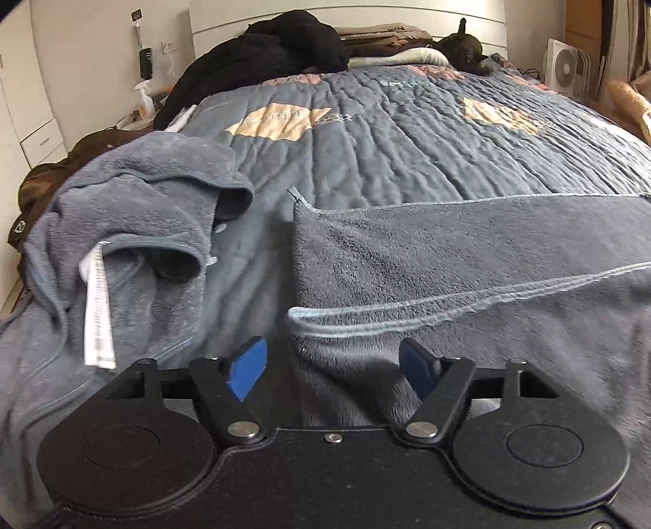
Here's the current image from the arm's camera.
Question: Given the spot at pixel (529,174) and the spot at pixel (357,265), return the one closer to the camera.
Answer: spot at pixel (357,265)

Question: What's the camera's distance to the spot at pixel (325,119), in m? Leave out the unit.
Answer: 0.542

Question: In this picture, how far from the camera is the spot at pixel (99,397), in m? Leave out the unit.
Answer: 0.063

